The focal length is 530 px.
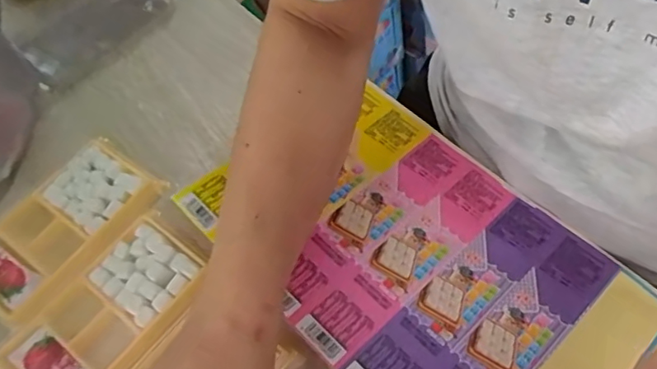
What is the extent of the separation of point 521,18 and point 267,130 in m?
0.149

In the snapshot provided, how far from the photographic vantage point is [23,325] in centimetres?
36.6

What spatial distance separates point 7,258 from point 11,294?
0.027 meters

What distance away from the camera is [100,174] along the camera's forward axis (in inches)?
16.40

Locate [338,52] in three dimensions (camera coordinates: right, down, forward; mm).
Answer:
(8, -83, 342)

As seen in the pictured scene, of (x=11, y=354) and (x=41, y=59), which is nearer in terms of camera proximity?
(x=11, y=354)

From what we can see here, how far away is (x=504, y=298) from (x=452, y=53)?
0.495 ft

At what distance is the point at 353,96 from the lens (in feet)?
1.152

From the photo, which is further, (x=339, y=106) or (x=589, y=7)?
(x=339, y=106)

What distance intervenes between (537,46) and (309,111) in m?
0.136

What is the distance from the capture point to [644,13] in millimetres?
201

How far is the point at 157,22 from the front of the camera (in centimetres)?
50.5

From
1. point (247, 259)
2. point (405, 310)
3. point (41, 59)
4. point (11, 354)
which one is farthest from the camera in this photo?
point (41, 59)

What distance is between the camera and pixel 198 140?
0.434 metres

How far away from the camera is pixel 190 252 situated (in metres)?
0.371

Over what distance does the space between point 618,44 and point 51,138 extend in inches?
16.30

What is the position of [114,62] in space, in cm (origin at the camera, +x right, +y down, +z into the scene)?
(-18.1, -10.5, 49.1)

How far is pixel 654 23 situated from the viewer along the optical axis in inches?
7.87

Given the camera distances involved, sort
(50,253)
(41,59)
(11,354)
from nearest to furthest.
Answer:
(11,354) → (50,253) → (41,59)

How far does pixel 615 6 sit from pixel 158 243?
307mm

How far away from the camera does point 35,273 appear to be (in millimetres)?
388

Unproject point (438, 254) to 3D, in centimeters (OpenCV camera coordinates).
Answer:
(7.2, 4.6, 33.8)

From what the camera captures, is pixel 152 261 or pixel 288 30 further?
pixel 152 261
